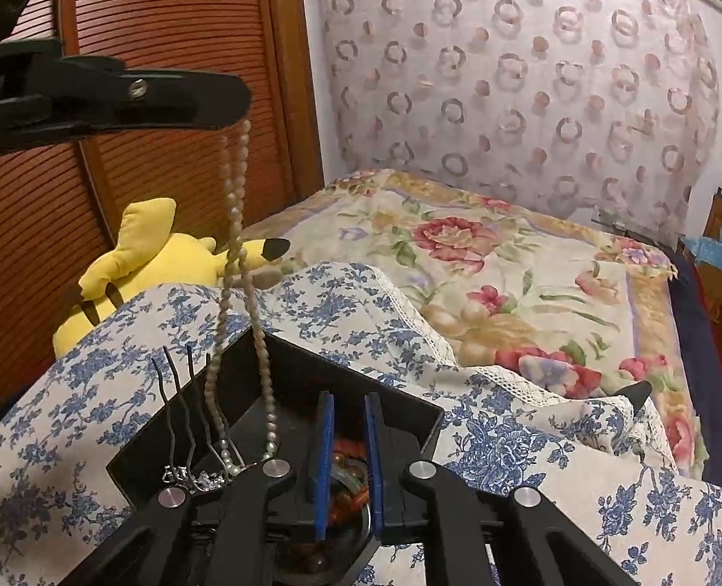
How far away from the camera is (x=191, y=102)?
82mm

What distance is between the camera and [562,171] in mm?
1522

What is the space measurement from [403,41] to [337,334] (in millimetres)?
1794

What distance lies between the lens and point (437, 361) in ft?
1.848

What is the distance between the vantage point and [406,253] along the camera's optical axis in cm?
90.9

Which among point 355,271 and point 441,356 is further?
point 355,271

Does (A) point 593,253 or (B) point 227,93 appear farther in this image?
(A) point 593,253

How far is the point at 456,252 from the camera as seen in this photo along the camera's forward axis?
2.984 feet

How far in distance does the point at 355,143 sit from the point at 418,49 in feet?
2.505

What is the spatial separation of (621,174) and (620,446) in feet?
5.429

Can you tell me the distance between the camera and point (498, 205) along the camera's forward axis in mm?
1145

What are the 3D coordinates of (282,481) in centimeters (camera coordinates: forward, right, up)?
(6.9, -1.8, -4.4)

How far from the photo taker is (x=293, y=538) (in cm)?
6.0

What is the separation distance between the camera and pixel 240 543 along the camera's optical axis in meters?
0.048

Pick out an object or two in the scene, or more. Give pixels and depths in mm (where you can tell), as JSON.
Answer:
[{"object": "yellow plush toy", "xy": [148, 263], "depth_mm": 557}, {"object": "blue-flowered pillow", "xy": [75, 443], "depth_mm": 187}, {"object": "silver hairpin", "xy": [185, 476], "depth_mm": 162}, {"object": "necklace", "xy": [265, 372]}, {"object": "black tray", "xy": [405, 411], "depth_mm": 155}, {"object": "wooden louvred wardrobe", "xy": [158, 16]}]

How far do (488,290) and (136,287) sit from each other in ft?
2.485

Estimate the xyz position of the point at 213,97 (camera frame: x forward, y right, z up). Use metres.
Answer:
(0.088, -0.046, 0.064)
